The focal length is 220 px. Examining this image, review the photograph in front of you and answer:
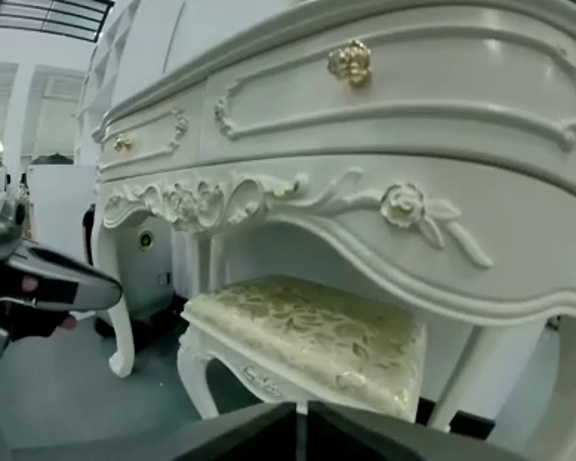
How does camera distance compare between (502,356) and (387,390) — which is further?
(502,356)

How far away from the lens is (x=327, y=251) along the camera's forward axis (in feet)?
1.996

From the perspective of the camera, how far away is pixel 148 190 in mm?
336

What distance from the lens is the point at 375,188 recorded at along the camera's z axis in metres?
0.144

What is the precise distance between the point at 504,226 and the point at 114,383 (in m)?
0.955

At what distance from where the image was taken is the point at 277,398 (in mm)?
221

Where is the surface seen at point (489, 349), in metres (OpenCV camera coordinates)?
(0.430, 0.224, 0.323)

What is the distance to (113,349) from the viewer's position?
68.6cm

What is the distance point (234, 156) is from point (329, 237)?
0.139 metres

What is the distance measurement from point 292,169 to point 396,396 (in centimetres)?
22.1

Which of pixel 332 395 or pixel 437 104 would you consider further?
pixel 332 395

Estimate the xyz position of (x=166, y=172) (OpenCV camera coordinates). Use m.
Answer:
(-0.176, -0.090, 0.318)

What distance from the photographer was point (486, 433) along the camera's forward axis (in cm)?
32.4

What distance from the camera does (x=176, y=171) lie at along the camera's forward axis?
30.5 centimetres

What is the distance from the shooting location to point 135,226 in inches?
17.04

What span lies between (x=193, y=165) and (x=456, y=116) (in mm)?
279

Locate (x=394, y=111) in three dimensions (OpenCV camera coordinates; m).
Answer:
(0.066, -0.079, 0.134)

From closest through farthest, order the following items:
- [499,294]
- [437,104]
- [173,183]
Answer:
[499,294], [437,104], [173,183]

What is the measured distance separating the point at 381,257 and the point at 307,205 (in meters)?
0.070

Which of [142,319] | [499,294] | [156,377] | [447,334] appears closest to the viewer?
[499,294]

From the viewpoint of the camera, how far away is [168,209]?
308 millimetres

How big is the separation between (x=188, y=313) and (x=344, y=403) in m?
0.262

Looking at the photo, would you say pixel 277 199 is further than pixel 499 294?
Yes
